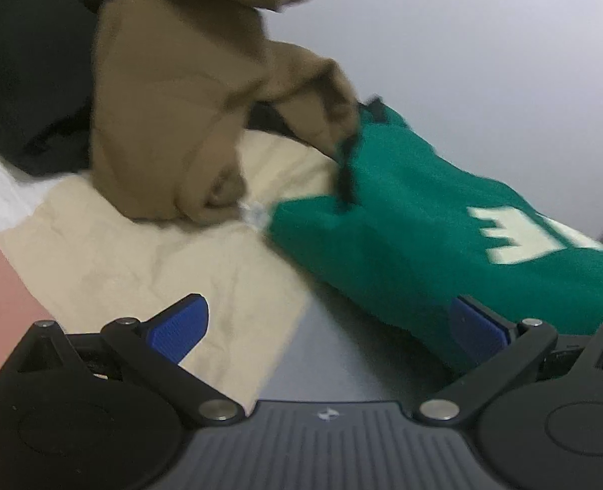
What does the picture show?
A gripper with blue pads faces crumpled brown and green fabric items lying on a cream and grey surface.
Give me the range from the camera to the spot at pixel 442,60.
1334 millimeters
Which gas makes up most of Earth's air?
Nitrogen
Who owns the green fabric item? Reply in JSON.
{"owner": null, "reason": "can't tell from the photo"}
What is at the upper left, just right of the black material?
It is a crumpled piece of brown fabric, probably a garment.
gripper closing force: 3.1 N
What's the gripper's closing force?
3.1 N
